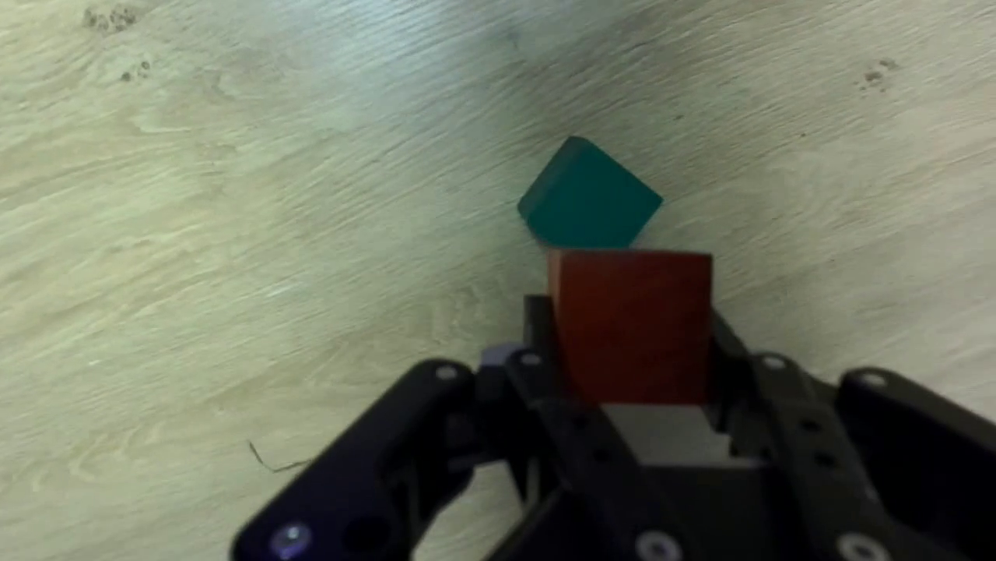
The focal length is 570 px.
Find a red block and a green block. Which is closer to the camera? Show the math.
Red block: at (631, 294), depth ≈ 14.6 cm
Green block: at (589, 205), depth ≈ 27.0 cm
Comparison: 14.6 < 27.0
Answer: red block
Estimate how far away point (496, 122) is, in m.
0.308
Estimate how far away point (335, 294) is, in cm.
32.5
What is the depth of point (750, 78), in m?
0.310
